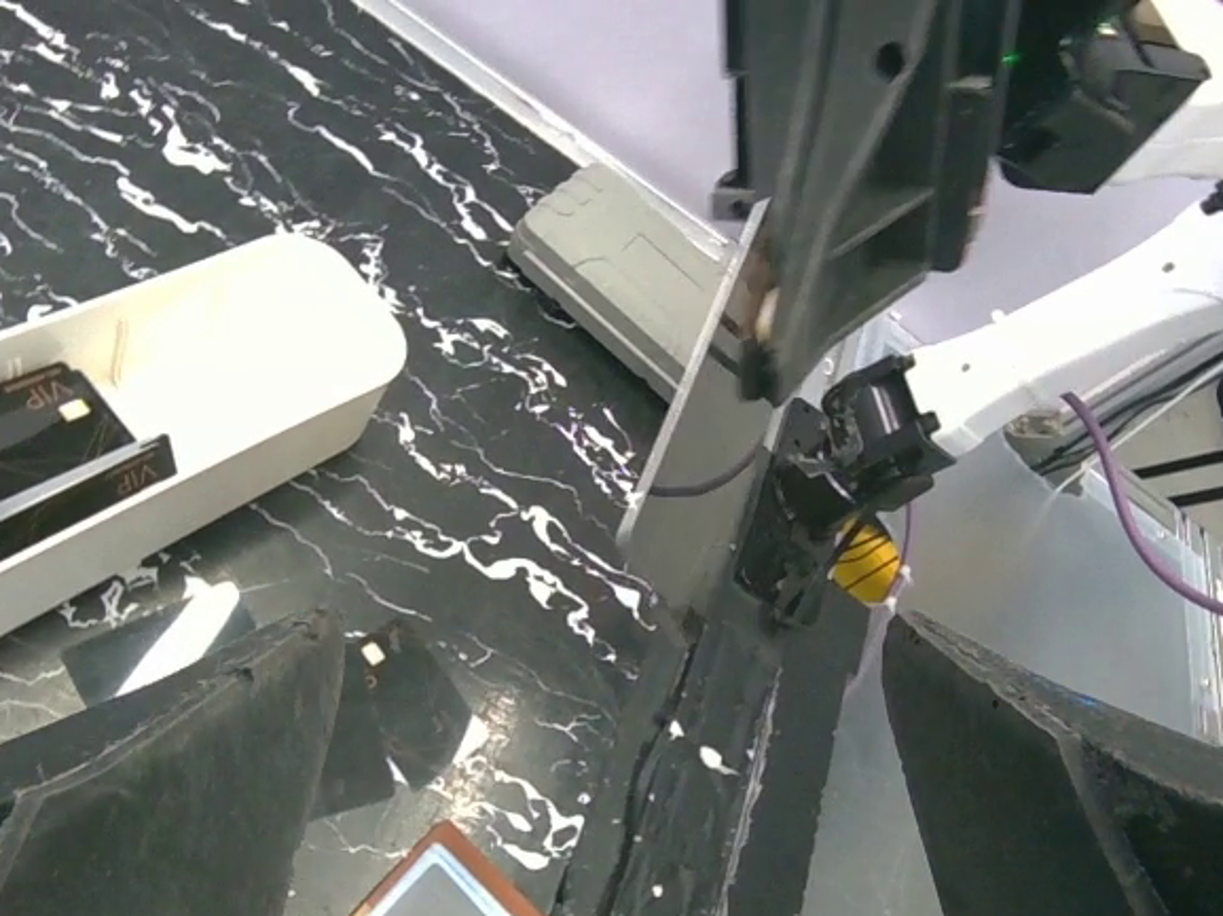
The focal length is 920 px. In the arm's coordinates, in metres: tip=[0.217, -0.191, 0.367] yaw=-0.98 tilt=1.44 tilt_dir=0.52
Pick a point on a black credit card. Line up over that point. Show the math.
Black credit card: pixel (34, 424)
Spot straight below the gripper: (228, 908)
Error right in the image ≈ -0.134 m
Error up in the image ≈ 0.190 m
Image right, in the arm's axes = (cos(yaw), sin(yaw)) = (cos(-0.98), sin(-0.98)) = (0.557, -0.830)
Image up, in the arm's axes = (-sin(yaw), cos(yaw)) = (0.830, 0.557)
Move = error right * image right + error up * image up = -0.134 * (0.557, -0.830) + 0.190 * (0.830, 0.557) = (0.083, 0.217) m
New position = tip + move = (0.217, -0.191) + (0.083, 0.217) = (0.300, 0.026) m
Distance to move = sqrt(0.083^2 + 0.217^2) = 0.232 m
Lined up to begin with (within 0.02 m)? 0.232 >= 0.02, so no
